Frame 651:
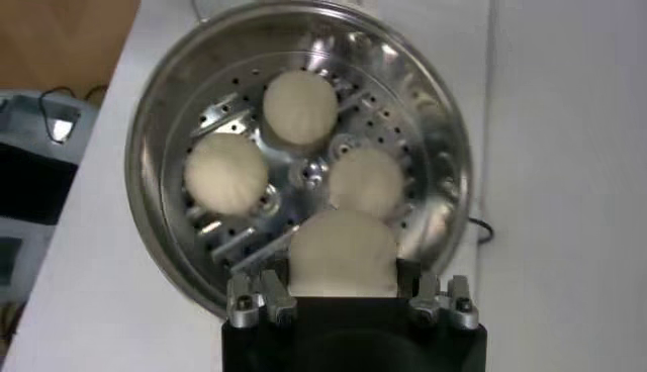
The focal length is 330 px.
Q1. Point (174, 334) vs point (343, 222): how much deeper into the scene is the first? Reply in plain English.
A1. Something like 199 millimeters.

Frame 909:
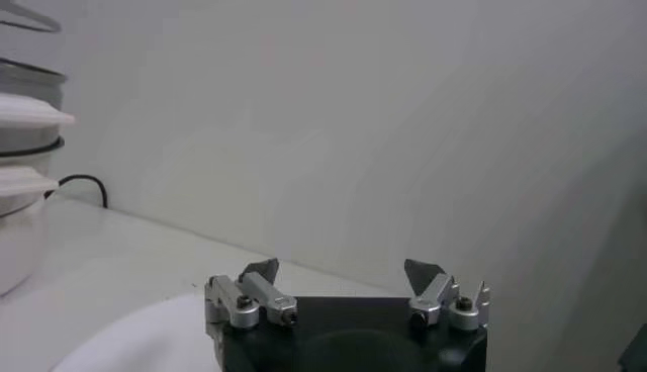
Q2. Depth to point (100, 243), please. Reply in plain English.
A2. Roughly 474 millimeters.

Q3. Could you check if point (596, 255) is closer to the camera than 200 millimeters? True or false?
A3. False.

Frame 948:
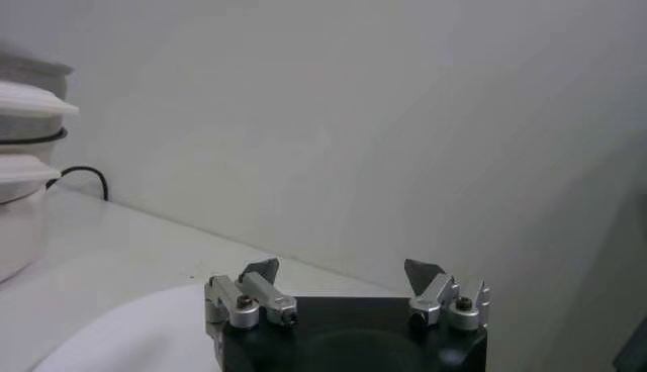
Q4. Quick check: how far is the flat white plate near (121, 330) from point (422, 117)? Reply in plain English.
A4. Best guess: 464 millimeters.

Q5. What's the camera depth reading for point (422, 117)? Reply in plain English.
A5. About 517 millimeters.

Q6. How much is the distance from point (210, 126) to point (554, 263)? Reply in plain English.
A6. That's roughly 609 millimeters.

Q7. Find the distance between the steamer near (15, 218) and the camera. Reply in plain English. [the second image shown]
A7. 312 millimeters, roughly.

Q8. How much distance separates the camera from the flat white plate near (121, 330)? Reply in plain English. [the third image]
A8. Roughly 288 millimeters from the viewpoint.

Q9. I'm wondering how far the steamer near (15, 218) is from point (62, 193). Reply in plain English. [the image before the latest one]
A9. 355 millimeters or so.

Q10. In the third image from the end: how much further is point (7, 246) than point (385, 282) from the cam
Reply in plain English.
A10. About 633 millimeters.

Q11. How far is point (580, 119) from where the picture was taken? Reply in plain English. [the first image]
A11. Depth: 603 millimeters.

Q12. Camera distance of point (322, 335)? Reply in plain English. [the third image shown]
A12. It's 137 millimeters away.

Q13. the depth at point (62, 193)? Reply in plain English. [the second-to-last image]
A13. Looks like 608 millimeters.

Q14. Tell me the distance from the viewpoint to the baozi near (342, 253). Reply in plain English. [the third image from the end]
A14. Looks like 212 millimeters.

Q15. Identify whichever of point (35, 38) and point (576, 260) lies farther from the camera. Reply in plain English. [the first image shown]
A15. That would be point (35, 38).

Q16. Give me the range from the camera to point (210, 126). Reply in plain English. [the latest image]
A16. Estimated at 564 millimeters.

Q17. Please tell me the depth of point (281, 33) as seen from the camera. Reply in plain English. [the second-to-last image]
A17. I'd estimate 522 millimeters.

